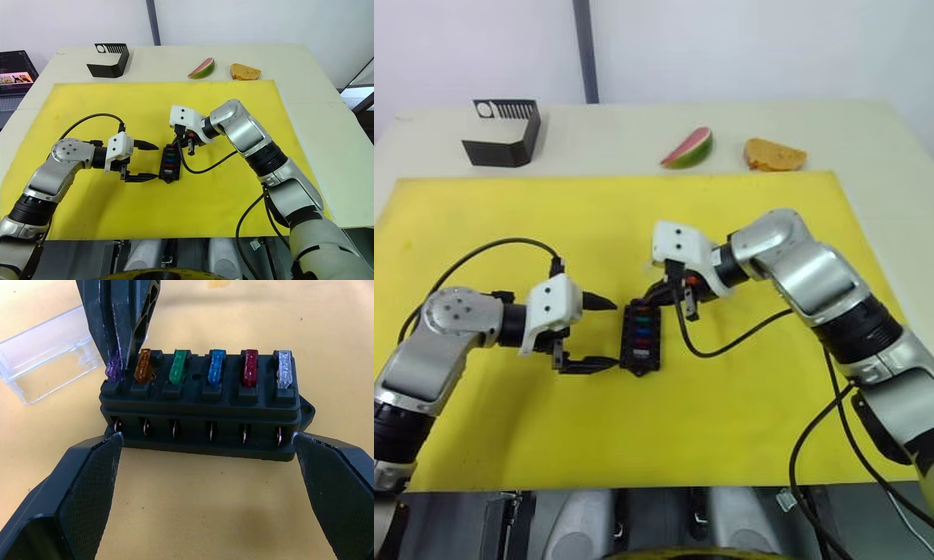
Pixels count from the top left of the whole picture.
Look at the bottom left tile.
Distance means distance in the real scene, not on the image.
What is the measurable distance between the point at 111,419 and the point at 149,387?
25 millimetres

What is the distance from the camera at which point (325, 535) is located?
77 millimetres

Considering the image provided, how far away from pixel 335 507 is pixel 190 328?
149mm

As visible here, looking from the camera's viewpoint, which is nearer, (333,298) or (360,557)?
(360,557)

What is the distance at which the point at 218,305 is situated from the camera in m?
0.195

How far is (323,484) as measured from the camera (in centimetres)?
7.9

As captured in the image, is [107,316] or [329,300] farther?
[329,300]

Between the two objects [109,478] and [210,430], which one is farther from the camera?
[210,430]

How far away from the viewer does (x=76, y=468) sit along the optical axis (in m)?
0.066

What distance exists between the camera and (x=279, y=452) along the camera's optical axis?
0.113m

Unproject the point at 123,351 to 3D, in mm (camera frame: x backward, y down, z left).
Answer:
(-113, -31, 29)

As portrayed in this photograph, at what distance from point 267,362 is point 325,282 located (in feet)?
0.445

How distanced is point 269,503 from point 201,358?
7.3 cm

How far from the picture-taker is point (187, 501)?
0.113m

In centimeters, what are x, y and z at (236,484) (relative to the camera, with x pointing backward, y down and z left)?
(-11.5, 2.9, -2.3)

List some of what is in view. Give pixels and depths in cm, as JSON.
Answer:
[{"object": "black fuse box", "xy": [203, 412], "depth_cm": 11.1}]

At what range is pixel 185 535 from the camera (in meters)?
0.104

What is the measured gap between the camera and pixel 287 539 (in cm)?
9.8
